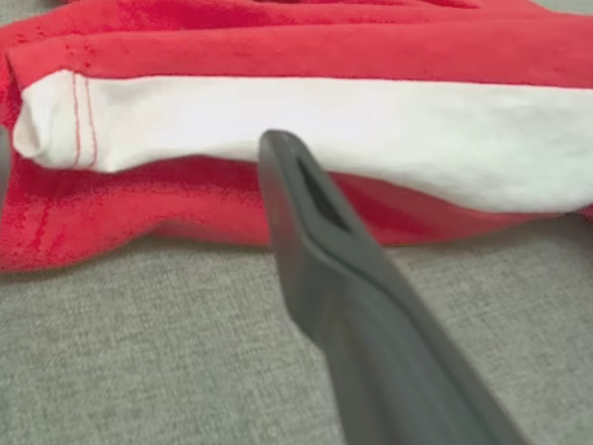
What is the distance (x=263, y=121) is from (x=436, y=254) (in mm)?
76

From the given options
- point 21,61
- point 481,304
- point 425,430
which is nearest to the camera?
point 425,430

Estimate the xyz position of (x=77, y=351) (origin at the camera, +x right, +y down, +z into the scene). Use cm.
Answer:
(-4.7, 2.9, 13.6)

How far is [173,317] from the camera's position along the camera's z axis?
15.2 cm

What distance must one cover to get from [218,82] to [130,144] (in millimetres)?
29

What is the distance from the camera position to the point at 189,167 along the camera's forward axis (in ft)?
0.505

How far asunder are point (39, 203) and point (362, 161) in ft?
0.263

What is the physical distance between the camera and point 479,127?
0.588 feet

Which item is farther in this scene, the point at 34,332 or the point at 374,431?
the point at 34,332

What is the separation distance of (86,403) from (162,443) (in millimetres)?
18

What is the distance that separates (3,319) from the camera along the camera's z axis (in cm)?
13.2

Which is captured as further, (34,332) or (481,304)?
(481,304)

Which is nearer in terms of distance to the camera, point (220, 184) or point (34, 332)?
point (34, 332)

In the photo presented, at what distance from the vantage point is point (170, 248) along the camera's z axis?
0.162 meters

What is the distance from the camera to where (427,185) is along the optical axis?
0.571 feet

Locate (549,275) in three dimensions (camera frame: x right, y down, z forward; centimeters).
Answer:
(7.4, 1.4, 22.2)

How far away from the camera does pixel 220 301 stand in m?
0.160

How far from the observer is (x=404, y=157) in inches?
6.70

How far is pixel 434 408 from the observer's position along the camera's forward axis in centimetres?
7.2

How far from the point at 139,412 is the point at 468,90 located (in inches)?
4.62

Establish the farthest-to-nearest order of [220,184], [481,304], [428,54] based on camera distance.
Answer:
[481,304]
[428,54]
[220,184]

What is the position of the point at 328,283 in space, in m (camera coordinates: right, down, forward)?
(0.004, 0.007, 0.086)

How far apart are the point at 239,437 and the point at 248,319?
0.028 meters
